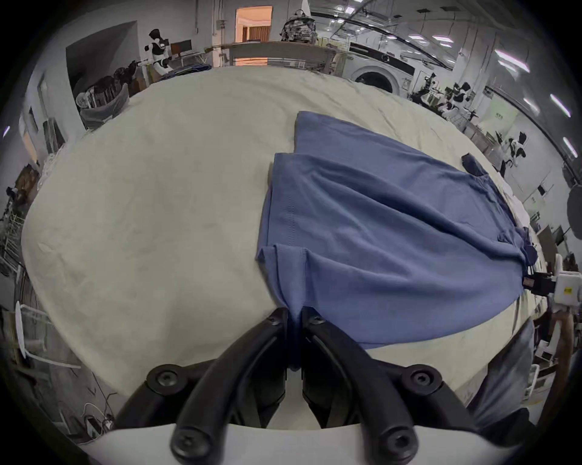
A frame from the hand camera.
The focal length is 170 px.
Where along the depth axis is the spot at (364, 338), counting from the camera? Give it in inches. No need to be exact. 6 inches
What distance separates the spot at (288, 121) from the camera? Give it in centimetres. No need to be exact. 23 centimetres
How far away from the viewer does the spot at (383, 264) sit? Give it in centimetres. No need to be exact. 17 centimetres
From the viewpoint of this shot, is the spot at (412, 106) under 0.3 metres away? no
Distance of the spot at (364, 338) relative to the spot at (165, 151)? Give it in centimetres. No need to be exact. 33 centimetres
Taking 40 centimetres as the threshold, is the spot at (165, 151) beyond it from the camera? no
